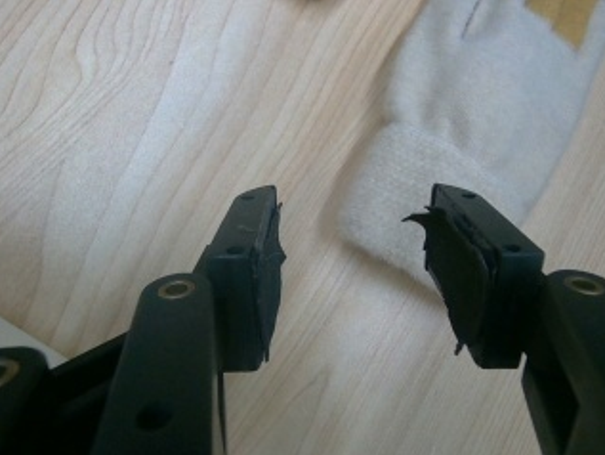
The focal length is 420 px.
1. Please verify whether the lens is less than 0.44 meters from point (x=189, y=75). Format: JSON
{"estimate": true}
2. Give me the depth of point (x=489, y=176). Give it in meters. Format: JSON
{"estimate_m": 0.165}
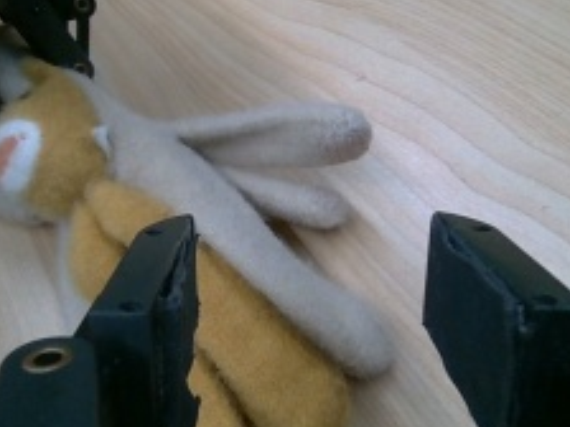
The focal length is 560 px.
3. Please verify whether the lens is less than 0.04 meters from point (x=543, y=321). Format: JSON
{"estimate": false}
4. Give me the depth of point (x=34, y=80). Give it in meters. Format: JSON
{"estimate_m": 0.174}
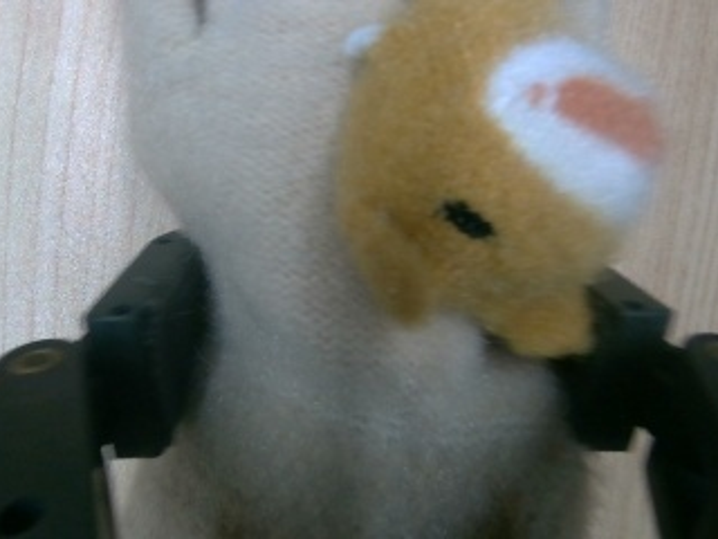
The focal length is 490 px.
5. Please verify whether the lens is less than 0.2 meters from point (x=229, y=207). Format: JSON
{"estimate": true}
6. Give me the depth of point (x=137, y=371). Give it in meters. Format: JSON
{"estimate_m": 0.068}
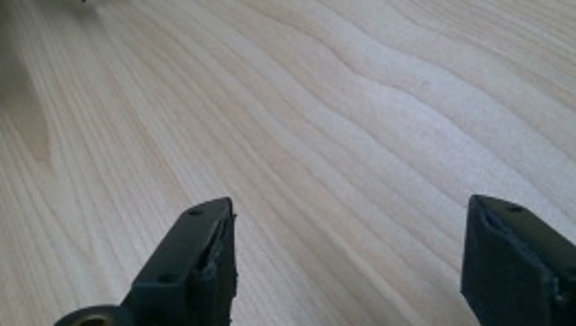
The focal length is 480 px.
7. Please verify whether the lens is less than 0.1 meters from point (x=288, y=149). Format: JSON
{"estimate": false}
8. Give me the depth of point (x=509, y=9). Give it in meters. Format: JSON
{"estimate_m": 0.158}
